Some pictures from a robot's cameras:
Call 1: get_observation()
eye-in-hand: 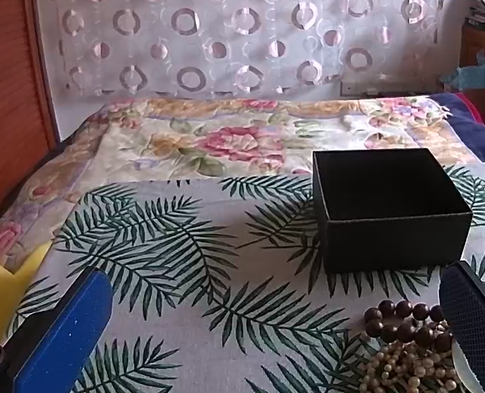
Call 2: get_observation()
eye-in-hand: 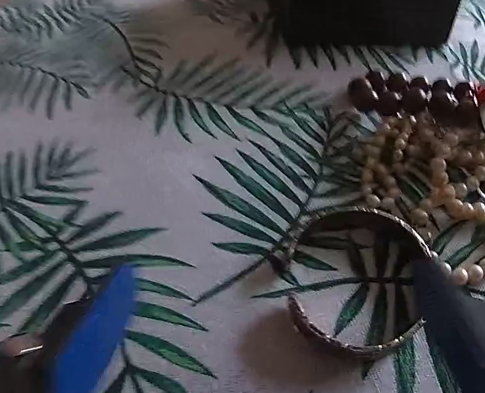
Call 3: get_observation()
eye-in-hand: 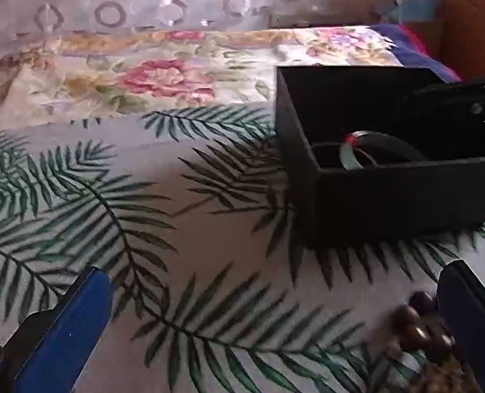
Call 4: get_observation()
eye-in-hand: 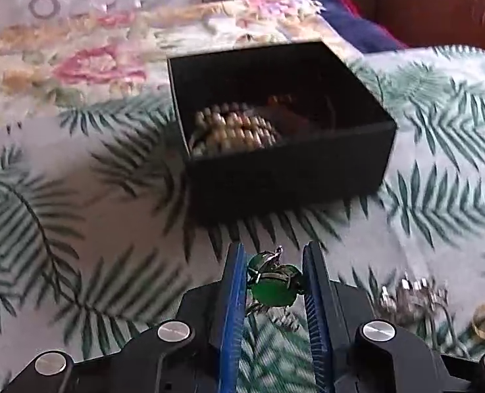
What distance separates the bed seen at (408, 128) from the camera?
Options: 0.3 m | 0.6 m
0.3 m
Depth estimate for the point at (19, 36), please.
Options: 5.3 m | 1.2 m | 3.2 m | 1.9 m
1.2 m
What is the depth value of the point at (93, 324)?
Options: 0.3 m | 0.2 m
0.2 m
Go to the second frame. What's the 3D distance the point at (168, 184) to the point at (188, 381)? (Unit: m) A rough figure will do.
0.1 m
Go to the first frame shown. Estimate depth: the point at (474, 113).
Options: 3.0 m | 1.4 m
1.4 m
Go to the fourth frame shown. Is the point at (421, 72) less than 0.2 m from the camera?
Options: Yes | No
No
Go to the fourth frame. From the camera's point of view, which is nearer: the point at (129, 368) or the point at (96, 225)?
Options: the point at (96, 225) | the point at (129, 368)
the point at (129, 368)
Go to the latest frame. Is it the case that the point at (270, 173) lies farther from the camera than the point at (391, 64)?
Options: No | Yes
No
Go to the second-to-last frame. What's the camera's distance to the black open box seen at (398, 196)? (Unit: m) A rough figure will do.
0.2 m
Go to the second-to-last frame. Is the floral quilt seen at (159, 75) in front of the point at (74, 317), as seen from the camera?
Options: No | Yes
No
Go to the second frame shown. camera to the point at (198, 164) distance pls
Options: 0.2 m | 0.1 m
0.2 m
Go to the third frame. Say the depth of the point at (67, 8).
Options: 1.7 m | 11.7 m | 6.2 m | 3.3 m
1.7 m
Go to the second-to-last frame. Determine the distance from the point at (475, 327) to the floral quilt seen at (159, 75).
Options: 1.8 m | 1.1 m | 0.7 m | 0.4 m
1.1 m
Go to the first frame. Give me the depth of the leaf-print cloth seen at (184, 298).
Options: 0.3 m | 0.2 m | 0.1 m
0.3 m
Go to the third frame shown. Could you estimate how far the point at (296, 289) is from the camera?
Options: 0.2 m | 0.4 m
0.2 m
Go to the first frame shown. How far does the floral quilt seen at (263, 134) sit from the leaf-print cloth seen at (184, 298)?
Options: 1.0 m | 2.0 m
1.0 m
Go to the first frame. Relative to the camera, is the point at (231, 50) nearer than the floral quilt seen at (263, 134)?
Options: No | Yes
No
